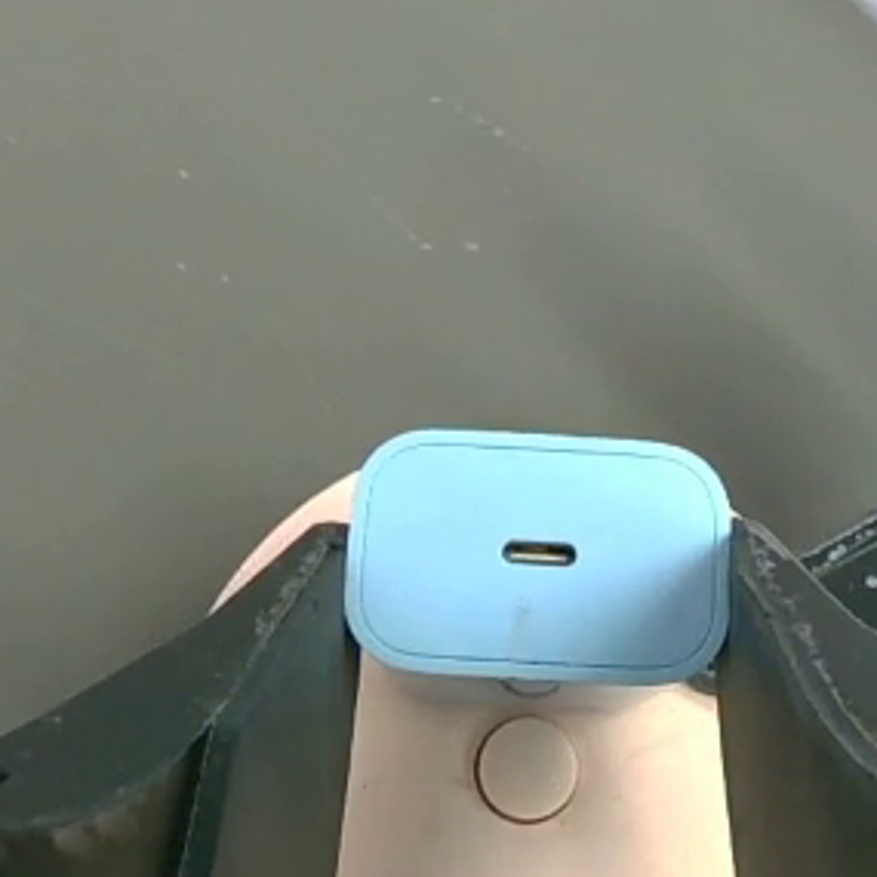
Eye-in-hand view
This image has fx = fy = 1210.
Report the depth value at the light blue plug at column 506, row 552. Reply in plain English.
Somewhere near 13.2 cm.
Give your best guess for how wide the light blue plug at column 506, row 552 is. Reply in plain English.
I'd estimate 2.6 cm.
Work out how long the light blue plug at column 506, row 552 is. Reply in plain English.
Around 4.1 cm long.
